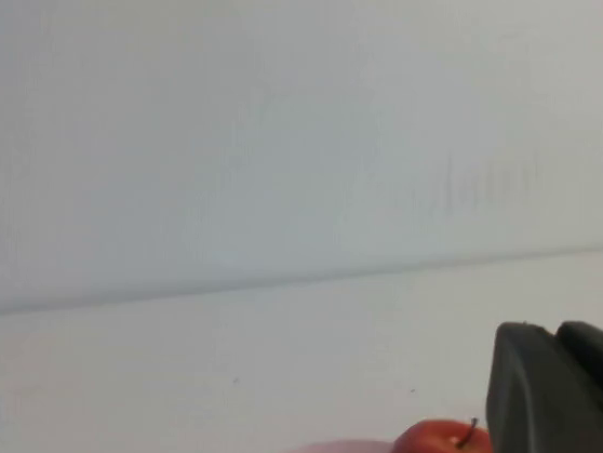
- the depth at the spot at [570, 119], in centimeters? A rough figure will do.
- Looks like 79 centimeters.
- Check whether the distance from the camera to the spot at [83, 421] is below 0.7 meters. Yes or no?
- Yes
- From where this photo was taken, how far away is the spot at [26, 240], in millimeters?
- The camera is 709 millimeters from the spot at [26, 240].
